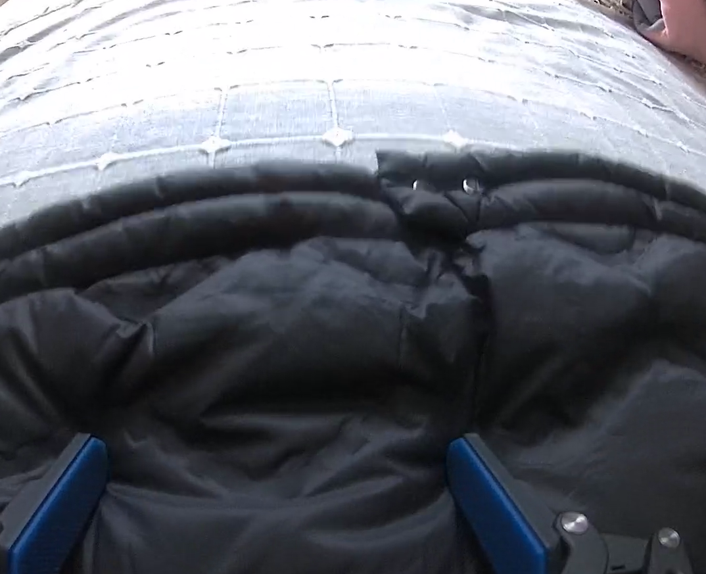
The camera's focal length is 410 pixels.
depth reading for the surface at 296,356 (inches): 4.3
camera depth of the surface at 286,240 (inches): 5.1
the surface at 19,102 or the surface at 130,509 nearer camera: surface at 130,509
